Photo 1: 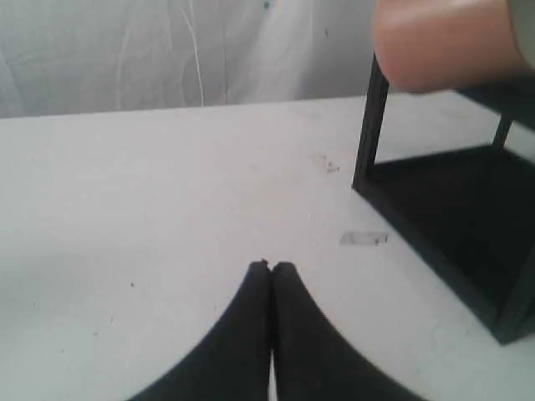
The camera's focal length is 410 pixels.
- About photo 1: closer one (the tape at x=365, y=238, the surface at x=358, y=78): tape at x=365, y=238
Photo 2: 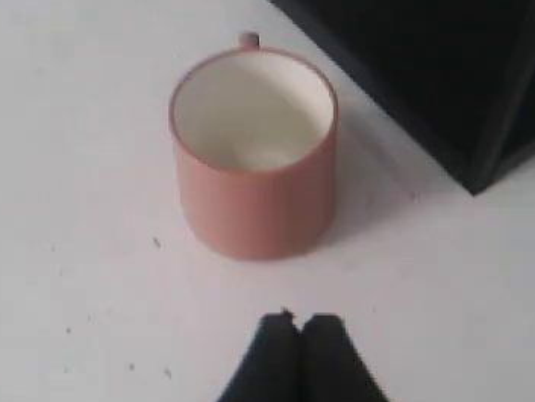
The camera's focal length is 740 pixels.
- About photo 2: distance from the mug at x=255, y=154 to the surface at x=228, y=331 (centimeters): 11
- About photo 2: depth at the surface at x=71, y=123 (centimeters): 46
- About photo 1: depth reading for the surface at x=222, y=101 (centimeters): 78
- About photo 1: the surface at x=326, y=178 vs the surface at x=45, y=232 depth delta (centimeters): 11
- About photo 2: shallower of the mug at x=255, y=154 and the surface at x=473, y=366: surface at x=473, y=366
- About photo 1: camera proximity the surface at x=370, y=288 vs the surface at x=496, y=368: surface at x=496, y=368
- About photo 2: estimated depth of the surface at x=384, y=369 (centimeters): 37
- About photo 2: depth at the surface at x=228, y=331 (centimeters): 38
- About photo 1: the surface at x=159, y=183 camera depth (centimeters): 50
